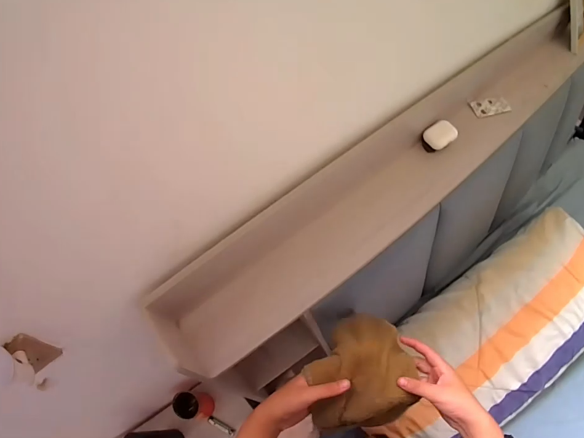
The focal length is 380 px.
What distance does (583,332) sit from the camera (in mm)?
717

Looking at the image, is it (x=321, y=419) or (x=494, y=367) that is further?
(x=494, y=367)

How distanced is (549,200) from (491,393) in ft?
2.162

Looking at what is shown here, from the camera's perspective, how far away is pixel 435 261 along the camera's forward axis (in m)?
0.781

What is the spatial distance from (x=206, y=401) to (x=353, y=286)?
57.8 centimetres

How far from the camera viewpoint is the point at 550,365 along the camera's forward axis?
0.717 m

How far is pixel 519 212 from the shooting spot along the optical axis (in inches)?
38.69

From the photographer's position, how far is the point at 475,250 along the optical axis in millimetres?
952

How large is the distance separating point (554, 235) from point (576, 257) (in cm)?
8.8

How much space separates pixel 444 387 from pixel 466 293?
47.7cm

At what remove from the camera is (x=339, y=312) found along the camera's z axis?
2.002 ft

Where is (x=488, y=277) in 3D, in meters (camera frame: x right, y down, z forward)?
(0.484, 0.150, 0.842)

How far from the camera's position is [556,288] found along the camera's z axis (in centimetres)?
74.4

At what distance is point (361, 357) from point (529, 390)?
1.940 ft

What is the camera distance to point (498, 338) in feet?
2.431

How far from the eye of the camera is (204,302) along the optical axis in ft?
1.851

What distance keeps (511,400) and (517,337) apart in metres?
0.160

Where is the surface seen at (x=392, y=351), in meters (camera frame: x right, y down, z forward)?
(0.132, 0.177, 0.470)

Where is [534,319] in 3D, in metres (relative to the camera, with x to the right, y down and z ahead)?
(0.563, 0.243, 0.734)
